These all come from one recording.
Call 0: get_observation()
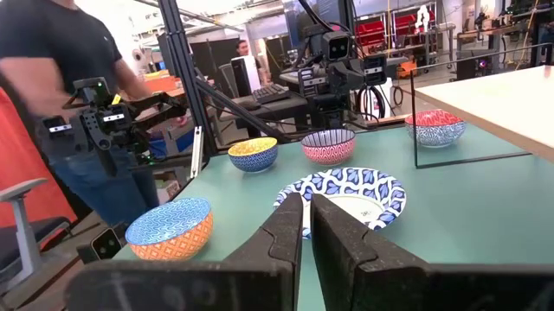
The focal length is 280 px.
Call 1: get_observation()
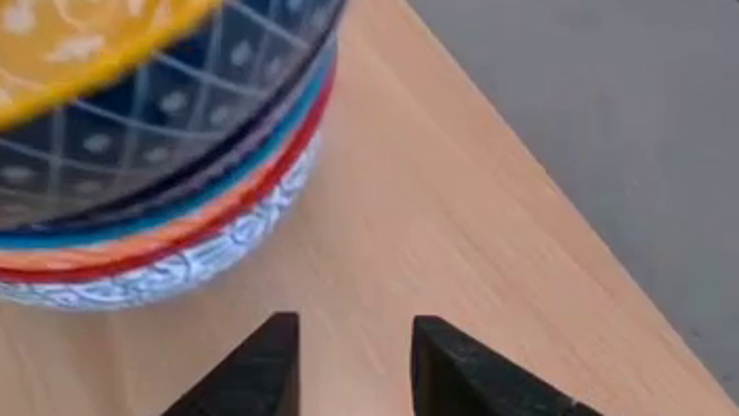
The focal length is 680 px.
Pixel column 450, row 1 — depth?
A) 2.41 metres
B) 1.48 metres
B
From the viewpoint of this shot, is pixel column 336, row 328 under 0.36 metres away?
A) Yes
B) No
A
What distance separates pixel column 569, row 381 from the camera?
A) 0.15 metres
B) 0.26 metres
A
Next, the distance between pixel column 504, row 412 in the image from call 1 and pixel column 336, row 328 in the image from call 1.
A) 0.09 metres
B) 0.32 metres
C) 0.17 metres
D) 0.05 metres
A
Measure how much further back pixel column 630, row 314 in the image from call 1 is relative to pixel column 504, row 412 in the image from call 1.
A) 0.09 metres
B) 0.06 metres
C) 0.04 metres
A
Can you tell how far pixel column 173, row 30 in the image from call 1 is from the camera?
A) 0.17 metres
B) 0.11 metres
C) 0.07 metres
C
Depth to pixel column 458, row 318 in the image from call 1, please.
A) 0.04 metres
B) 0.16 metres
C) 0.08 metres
B
